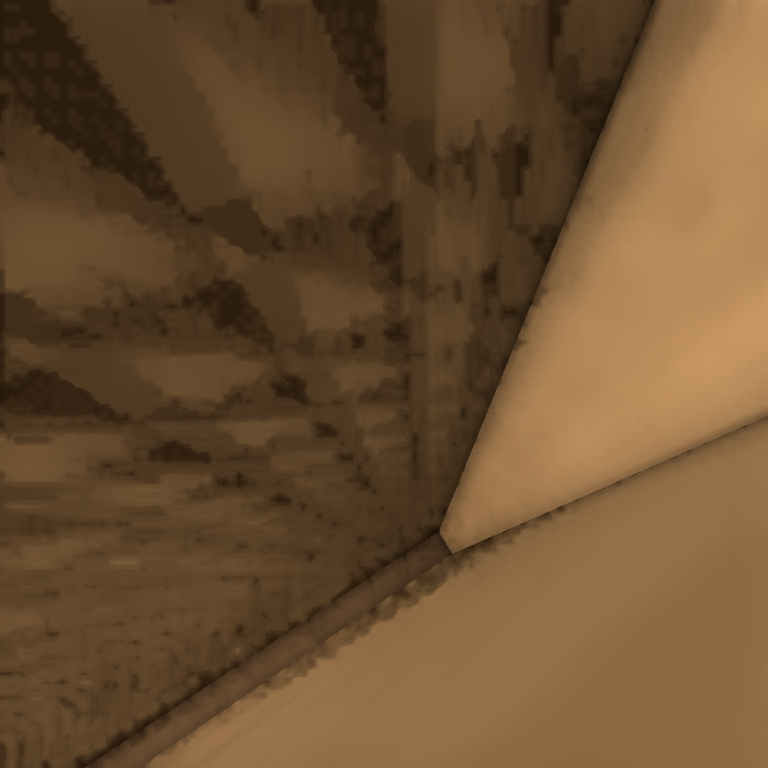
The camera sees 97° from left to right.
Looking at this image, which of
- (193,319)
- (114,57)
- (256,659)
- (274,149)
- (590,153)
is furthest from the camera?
(256,659)

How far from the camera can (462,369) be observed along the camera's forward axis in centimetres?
25.6

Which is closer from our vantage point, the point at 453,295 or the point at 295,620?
the point at 453,295

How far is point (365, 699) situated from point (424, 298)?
16.3 centimetres

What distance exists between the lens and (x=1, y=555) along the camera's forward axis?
0.479 feet

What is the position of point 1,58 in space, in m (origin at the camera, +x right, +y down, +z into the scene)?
(-0.062, -0.053, 0.055)

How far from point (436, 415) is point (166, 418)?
21.8 centimetres

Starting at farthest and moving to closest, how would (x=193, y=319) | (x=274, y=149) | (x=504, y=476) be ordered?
1. (x=504, y=476)
2. (x=193, y=319)
3. (x=274, y=149)

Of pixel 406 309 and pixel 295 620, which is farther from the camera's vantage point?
pixel 295 620

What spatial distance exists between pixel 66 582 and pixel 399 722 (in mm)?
217

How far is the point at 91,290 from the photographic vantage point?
0.087 meters

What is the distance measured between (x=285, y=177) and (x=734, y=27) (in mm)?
134

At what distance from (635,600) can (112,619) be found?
372 millimetres

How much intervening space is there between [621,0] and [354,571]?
3.840ft

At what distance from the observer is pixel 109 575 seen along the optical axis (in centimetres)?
21.3

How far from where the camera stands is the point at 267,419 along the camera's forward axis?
0.172 m

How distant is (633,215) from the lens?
144 mm

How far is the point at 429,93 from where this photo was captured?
9.3 cm

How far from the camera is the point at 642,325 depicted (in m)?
0.166

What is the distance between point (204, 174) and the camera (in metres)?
0.081

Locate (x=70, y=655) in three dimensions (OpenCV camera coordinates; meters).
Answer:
(-0.267, 0.231, 0.288)

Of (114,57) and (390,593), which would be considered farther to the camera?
(390,593)

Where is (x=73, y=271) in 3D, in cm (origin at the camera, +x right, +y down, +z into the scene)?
(-7.5, -2.7, 8.2)
